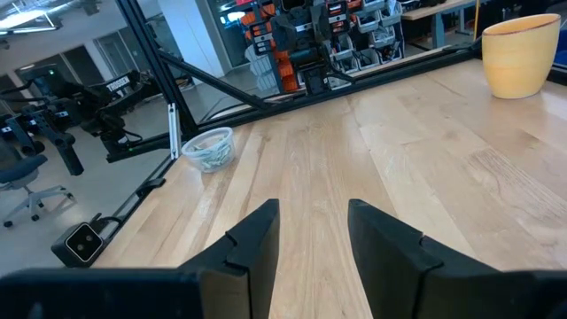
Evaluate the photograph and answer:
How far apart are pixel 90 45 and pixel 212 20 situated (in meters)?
1.96

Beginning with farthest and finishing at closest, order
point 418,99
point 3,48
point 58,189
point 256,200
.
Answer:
point 3,48
point 58,189
point 418,99
point 256,200

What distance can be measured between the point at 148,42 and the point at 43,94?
0.32 metres

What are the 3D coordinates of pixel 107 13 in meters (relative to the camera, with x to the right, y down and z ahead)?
(-2.671, -2.208, 4.264)

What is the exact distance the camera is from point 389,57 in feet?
6.97

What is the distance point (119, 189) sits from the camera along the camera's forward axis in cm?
304.0

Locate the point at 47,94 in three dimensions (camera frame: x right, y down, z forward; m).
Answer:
(-0.608, -0.170, 0.726)

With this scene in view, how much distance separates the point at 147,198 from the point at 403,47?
2126mm

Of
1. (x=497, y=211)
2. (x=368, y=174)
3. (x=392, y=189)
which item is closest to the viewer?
(x=497, y=211)

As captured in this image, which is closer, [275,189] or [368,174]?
[368,174]

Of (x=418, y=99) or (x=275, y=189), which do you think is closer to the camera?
(x=275, y=189)

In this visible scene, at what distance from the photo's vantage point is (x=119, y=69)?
458.9cm

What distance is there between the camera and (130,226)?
0.47 m

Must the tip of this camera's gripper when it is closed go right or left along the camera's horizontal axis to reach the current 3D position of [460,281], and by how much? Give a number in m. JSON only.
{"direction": "right", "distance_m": 0.019}

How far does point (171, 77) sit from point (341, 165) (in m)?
0.52

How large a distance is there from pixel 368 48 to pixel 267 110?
1.70 m

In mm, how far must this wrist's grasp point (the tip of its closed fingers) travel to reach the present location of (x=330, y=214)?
240

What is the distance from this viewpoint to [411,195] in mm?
326

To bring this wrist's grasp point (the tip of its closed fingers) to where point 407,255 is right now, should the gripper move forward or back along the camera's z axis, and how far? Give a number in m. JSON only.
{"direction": "back", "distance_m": 0.045}

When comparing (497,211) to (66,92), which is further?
(66,92)

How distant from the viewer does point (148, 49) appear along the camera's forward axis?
0.68 meters

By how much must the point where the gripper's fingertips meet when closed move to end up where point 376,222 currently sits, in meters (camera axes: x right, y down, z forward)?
(0.016, -0.001, -0.026)

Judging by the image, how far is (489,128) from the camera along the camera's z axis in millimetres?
389

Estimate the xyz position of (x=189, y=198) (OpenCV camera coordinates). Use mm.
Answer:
(-164, 64, 487)

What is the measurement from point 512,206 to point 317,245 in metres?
0.19

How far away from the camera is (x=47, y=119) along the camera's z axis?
0.72 meters

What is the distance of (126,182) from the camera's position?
122.55 inches
